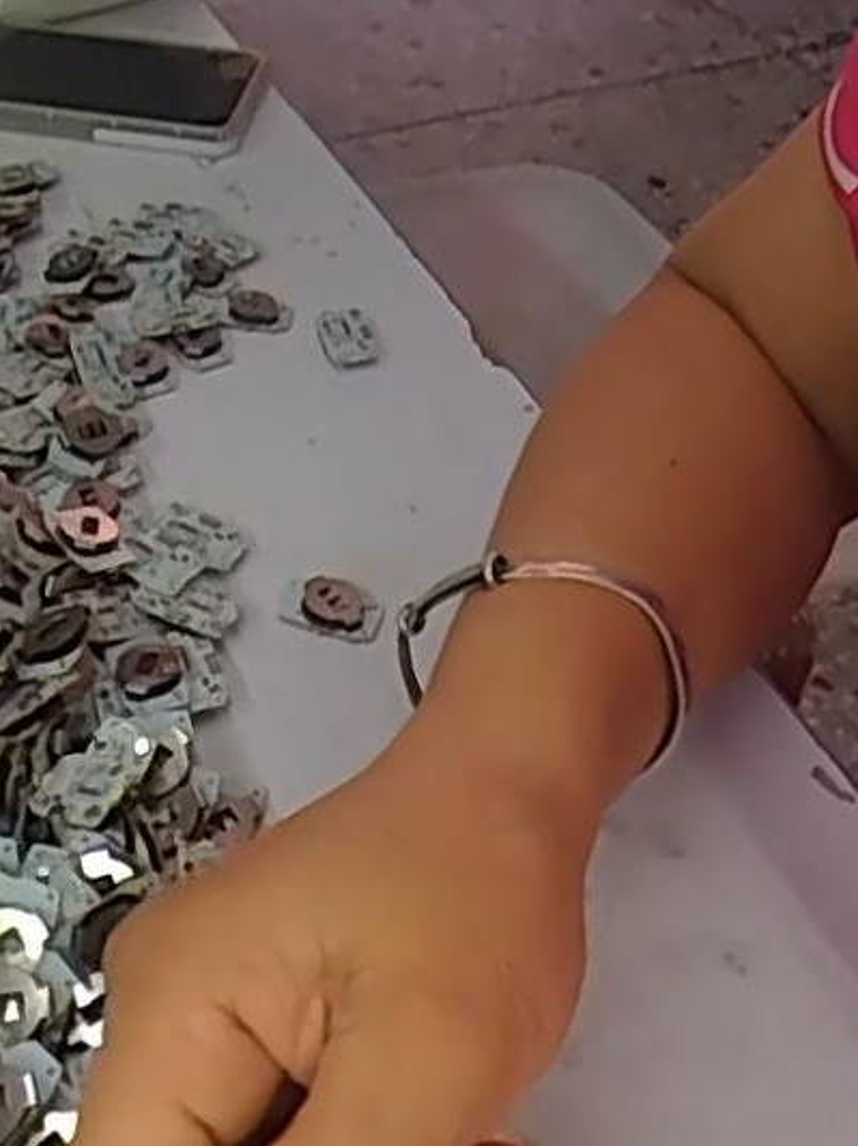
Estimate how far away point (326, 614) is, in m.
0.379
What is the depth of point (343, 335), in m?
0.471
